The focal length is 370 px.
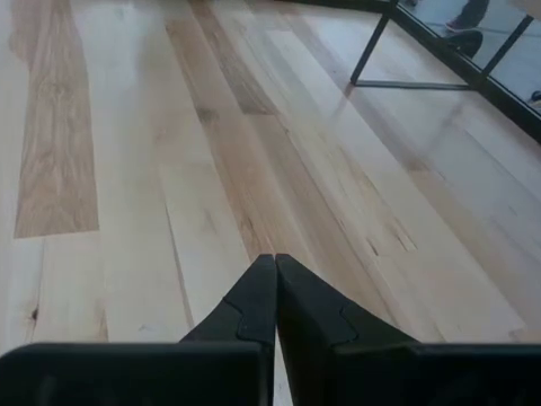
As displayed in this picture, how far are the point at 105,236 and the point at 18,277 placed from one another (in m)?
0.050

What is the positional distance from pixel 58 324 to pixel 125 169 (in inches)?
4.57

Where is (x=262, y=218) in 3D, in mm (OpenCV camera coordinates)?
(-6, 11, 257)

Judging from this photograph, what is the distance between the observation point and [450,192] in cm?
34.1

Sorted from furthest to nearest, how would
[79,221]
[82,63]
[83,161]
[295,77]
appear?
[295,77] > [82,63] > [83,161] > [79,221]

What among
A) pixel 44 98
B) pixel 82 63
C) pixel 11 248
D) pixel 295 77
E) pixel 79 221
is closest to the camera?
pixel 11 248

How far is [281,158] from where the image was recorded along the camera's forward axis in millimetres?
308

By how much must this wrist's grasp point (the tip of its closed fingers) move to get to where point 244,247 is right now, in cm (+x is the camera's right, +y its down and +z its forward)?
(-1.9, 1.0, 12.7)

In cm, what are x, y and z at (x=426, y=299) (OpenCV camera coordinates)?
(10.3, 6.4, 25.1)

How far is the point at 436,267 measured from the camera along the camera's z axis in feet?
0.896

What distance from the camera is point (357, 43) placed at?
52.7 centimetres

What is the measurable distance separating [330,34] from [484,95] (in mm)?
221

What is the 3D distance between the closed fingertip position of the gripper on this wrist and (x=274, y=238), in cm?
13.9

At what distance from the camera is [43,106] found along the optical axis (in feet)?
0.889

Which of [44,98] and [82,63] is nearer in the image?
[44,98]

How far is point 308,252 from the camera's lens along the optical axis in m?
0.249

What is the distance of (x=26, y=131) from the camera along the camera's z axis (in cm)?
24.9

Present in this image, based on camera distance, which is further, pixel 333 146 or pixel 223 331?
pixel 333 146

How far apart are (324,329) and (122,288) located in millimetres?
160

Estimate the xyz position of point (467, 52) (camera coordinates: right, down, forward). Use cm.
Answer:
(28.3, -21.8, 55.3)

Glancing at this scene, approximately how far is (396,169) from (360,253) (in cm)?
11.6

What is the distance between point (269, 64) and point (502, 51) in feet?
1.007

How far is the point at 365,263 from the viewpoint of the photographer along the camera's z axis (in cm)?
25.7

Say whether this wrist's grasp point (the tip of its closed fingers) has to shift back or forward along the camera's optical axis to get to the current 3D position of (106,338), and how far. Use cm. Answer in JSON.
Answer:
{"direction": "forward", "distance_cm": 6.5}

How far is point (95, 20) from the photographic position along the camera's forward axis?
38.1 cm

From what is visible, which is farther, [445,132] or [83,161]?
[445,132]

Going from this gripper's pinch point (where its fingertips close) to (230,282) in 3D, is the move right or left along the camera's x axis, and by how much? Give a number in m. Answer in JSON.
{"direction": "left", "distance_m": 0.025}
